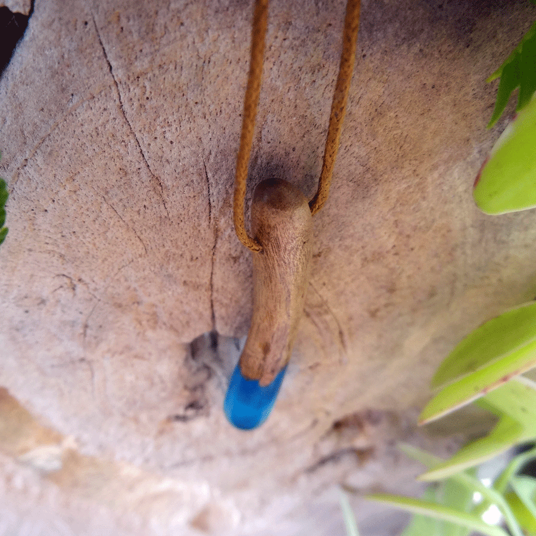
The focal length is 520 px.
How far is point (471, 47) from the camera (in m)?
0.066
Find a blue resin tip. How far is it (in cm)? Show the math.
Location: (250, 400)
Edge pixels: (228, 421), (286, 367)
Span in the image = √((286 - 228)² + (421 - 367)²) = 79 px
True span ≈ 1.3 cm
Distance = focal length × true span / span in the image = 520 × 1.3 / 79 = 8.6 cm
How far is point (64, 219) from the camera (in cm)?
7.4
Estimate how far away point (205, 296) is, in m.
0.087
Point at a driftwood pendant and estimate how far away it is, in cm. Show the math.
Location: (272, 299)
Edge pixels: (249, 428), (290, 185)
Span in the image = √((290 - 249)² + (428 - 185)²) = 246 px
True span ≈ 3.6 cm
Distance = focal length × true span / span in the image = 520 × 3.6 / 246 = 7.6 cm
